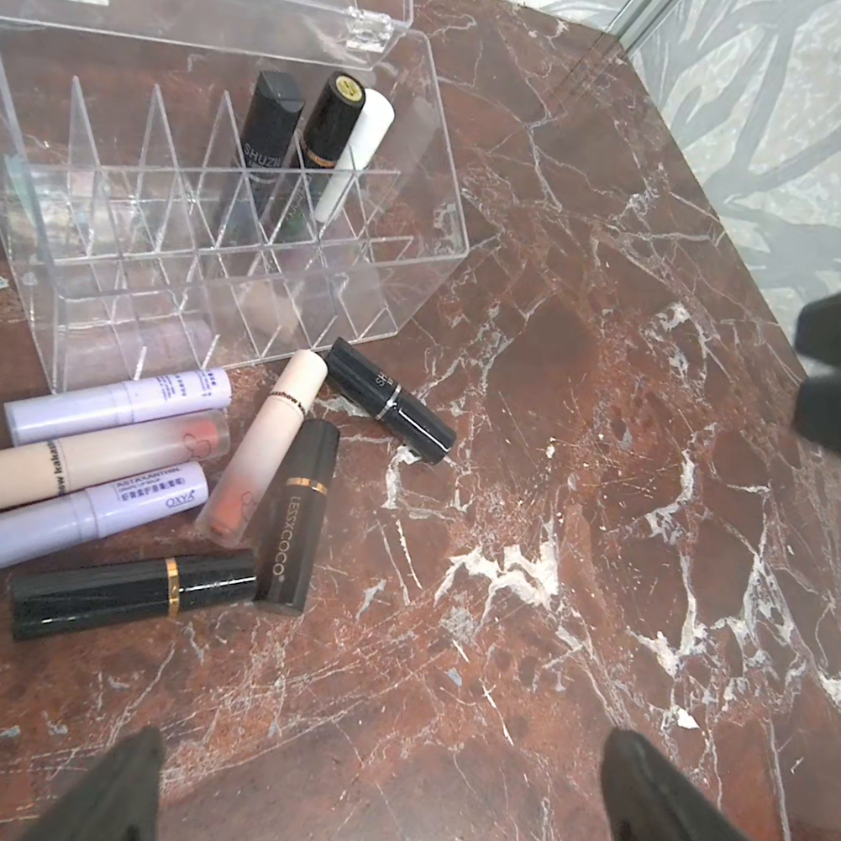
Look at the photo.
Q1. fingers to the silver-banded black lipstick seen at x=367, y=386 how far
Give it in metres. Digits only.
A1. 0.196

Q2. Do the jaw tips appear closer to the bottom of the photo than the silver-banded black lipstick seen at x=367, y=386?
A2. yes

